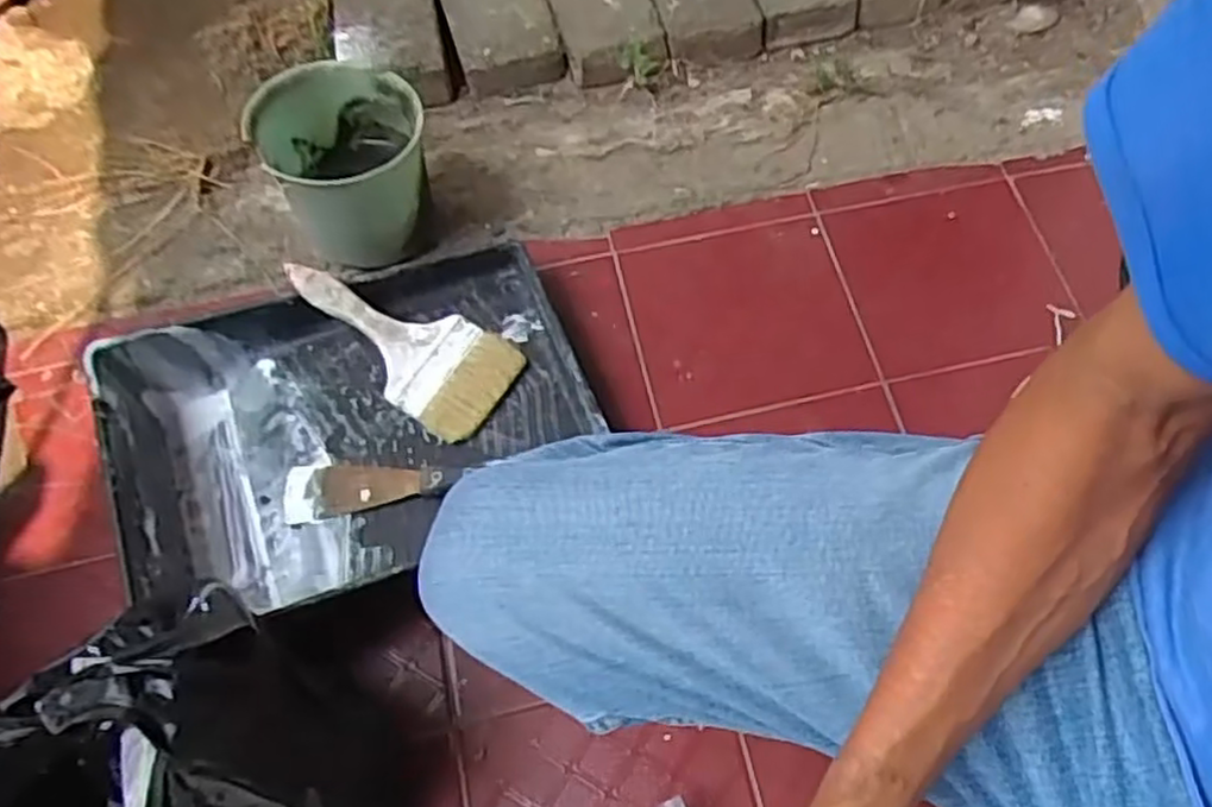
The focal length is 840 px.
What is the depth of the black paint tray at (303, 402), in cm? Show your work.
Edges: (109, 493), (588, 381)
Physical size ≈ 39.7 cm
Size in pixels = √((588 − 109)² + (493 − 381)²) = 492 px
Depth = focal length × physical size / size in pixels = 840 × 39.7 / 492 = 67.8 cm
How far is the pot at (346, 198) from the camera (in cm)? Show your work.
Edges: (335, 60), (335, 266)
Physical size ≈ 18.7 cm
Size in pixels = 266 − 60 = 206 px
Depth = focal length × physical size / size in pixels = 840 × 18.7 / 206 = 76.3 cm
